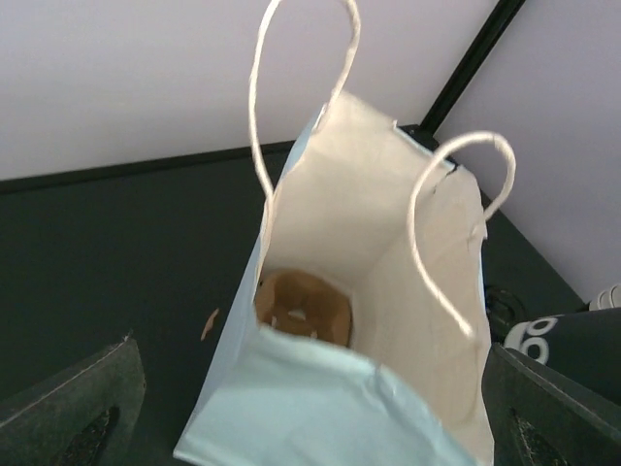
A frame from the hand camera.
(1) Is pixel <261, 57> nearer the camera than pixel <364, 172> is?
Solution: no
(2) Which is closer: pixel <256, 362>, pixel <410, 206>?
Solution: pixel <256, 362>
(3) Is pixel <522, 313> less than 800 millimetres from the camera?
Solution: yes
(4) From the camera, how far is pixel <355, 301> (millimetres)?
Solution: 432 millimetres
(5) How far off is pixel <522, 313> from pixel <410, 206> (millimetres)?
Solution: 302 millimetres
